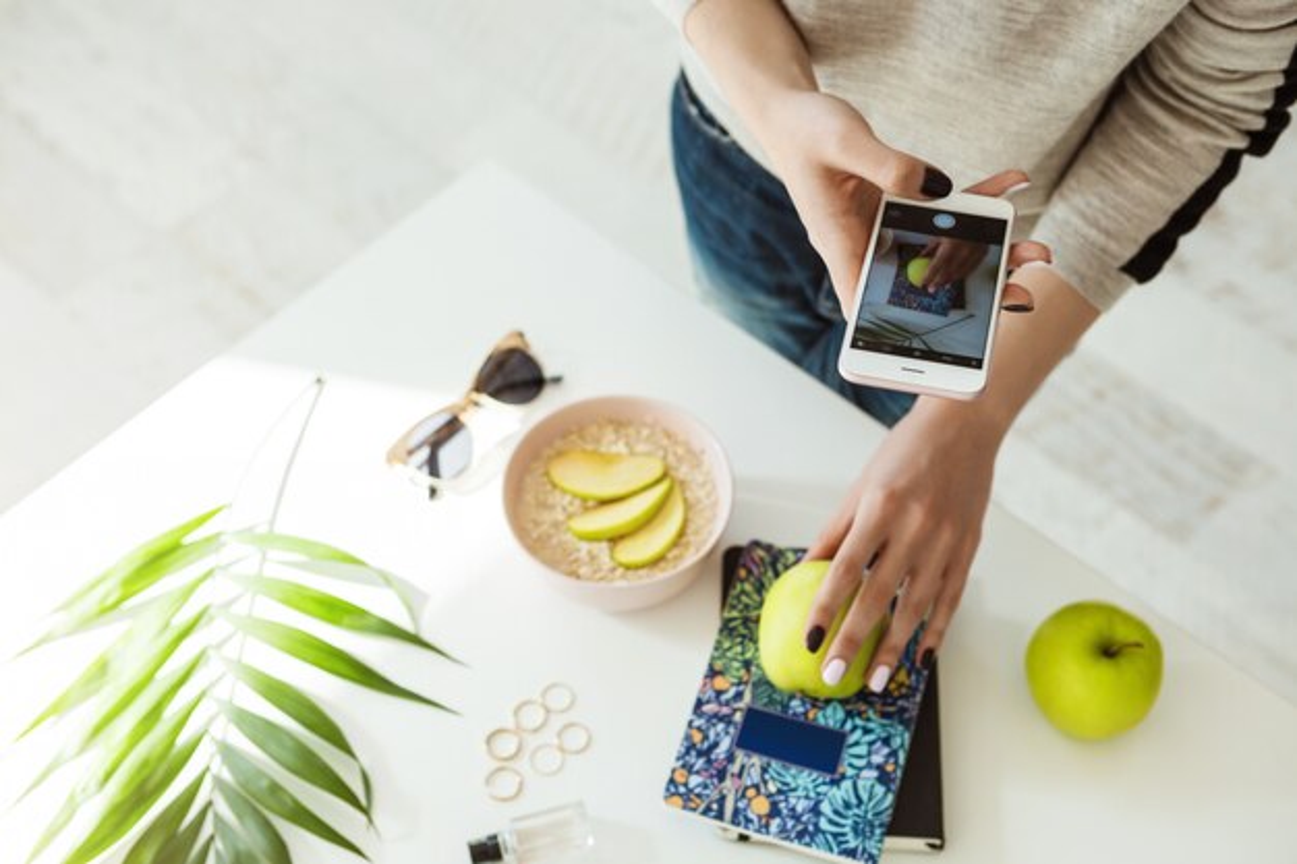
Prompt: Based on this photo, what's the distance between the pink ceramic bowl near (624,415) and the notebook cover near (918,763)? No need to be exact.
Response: 26 centimeters.

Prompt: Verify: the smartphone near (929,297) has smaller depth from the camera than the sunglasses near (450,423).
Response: Yes.

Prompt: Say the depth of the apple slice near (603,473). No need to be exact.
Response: 109 centimeters.

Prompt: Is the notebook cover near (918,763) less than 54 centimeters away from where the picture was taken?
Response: No.

